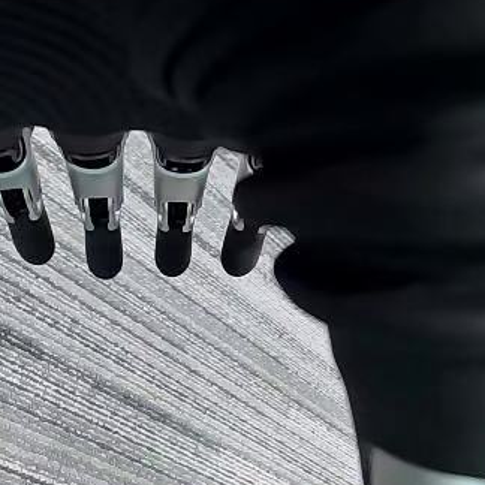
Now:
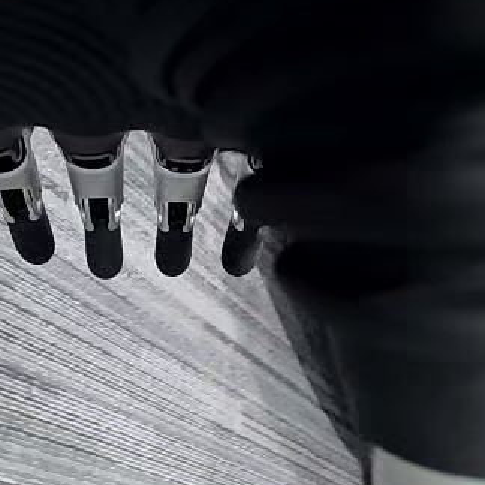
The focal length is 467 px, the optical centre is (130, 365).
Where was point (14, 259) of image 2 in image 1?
[187, 327]
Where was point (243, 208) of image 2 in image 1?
on the gripper
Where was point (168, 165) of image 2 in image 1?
on the gripper
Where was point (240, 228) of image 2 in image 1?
on the gripper
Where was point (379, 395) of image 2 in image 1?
on the gripper
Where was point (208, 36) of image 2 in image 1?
on the gripper
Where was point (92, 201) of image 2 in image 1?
on the gripper
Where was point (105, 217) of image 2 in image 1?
on the gripper
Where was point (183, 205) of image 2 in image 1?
on the gripper
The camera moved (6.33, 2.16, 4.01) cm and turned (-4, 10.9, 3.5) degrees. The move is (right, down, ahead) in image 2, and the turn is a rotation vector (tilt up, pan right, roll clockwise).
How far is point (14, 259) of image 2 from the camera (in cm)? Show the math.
Match in image 1: (187, 327)
Lens distortion: small
Corrected for the turn = (187, 327) rotated by (4, -10.9, -3.5) degrees = (95, 293)
Parallax in x = 95 − 14 = 81 px
Pixels from centre = 95 − 130 = -35 px
Depth = (focal length × move right − pixels from centre × move ahead) / parallax = (467 × 6.33 − (-35) × 4.01) / 81 = (2956.11 − (-140.35)) / 81 = 3096.46 / 81 = 38.2 cm
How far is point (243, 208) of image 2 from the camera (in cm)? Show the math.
Match in image 1: it moves with the camera, so can't triangulate
Estimated depth ≈ 6.9 cm
